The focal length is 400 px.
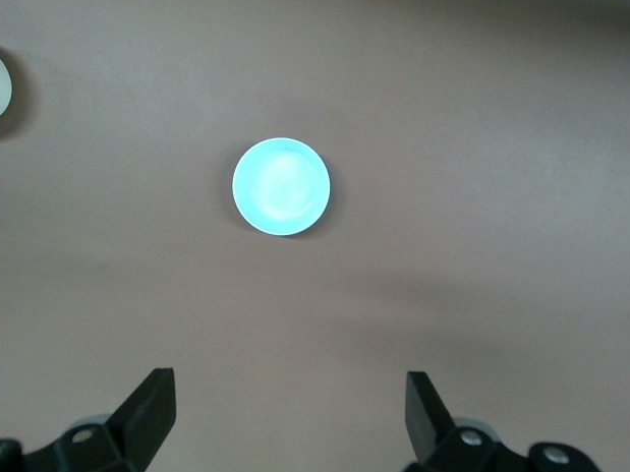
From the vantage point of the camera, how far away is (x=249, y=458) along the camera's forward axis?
0.592 metres

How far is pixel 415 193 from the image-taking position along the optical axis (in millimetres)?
535

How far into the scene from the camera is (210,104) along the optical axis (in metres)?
0.514

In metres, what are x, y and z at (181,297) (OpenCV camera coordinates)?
(-0.186, 0.086, 0.552)

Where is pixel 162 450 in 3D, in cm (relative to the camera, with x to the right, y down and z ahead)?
(-22.9, 32.1, 58.8)

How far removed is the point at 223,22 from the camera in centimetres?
49.9

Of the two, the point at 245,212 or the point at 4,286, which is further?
the point at 4,286

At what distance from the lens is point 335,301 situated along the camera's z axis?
1.825 feet

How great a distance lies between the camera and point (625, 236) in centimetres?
54.8

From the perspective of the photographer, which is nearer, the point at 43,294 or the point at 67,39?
the point at 67,39

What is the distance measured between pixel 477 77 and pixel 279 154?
0.919 feet

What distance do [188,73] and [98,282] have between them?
309 millimetres

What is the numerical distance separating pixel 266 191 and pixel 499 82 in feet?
1.117

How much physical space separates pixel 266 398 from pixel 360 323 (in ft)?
0.585

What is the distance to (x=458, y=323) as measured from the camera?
564mm

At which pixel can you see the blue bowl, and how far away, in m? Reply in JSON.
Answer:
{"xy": [281, 186], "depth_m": 0.524}

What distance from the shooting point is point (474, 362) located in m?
0.573

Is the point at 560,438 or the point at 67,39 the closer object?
the point at 67,39
